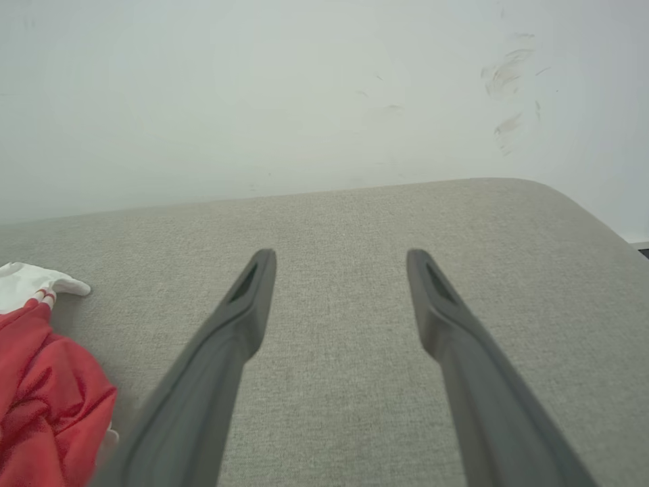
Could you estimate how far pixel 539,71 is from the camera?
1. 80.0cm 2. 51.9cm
2
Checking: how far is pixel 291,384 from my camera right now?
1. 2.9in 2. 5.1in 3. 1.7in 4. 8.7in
4
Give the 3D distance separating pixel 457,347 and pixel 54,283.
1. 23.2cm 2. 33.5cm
2
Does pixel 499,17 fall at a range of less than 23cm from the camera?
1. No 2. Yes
1
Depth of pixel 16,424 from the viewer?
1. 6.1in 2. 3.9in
1
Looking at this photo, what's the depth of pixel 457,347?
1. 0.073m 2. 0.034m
1
